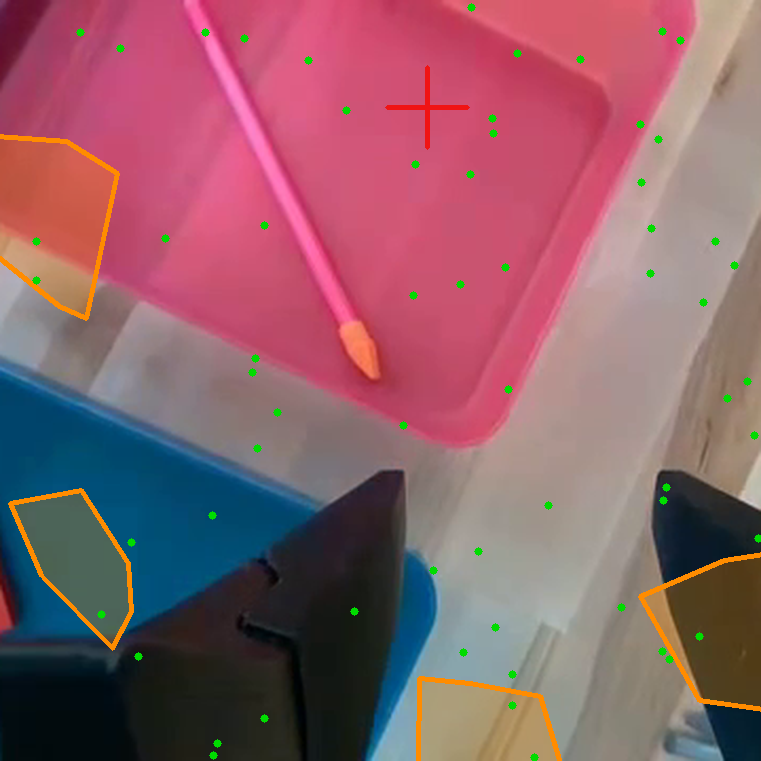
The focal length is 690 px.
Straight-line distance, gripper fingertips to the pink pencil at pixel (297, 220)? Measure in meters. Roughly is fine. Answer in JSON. {"estimate_m": 0.22}
